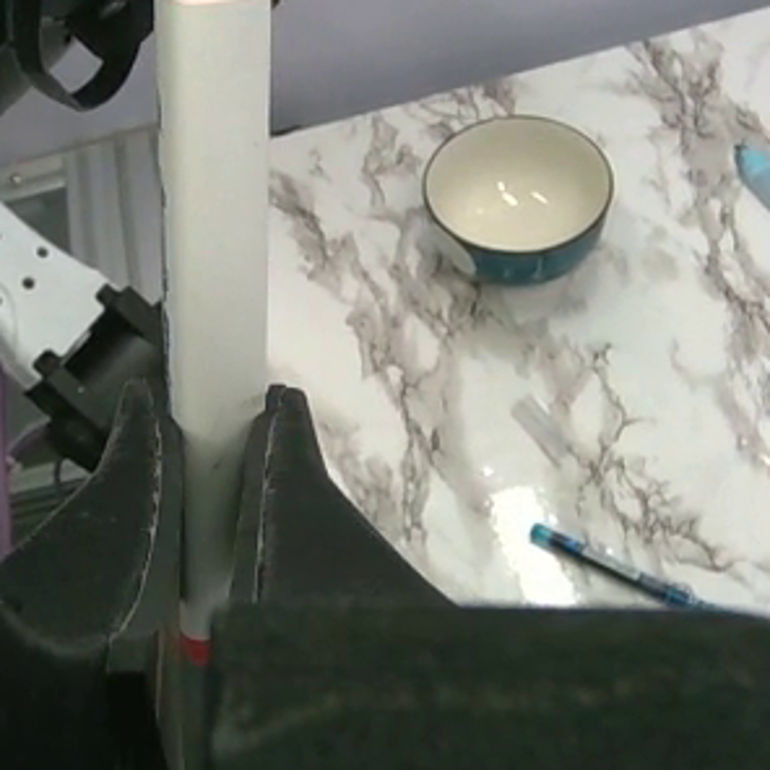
### To bring the blue pen at pixel column 617, row 565 to the white pen at pixel column 214, row 219, is the motion to the right or to the left in the image?
Left.

### The small blue bowl at pixel column 516, row 199 is the destination. Which way should the white pen at pixel column 214, row 219 be pushed: left or right?
Right.

### Is the small blue bowl at pixel column 516, row 199 less broad than 20 centimetres? Yes or no?
Yes.

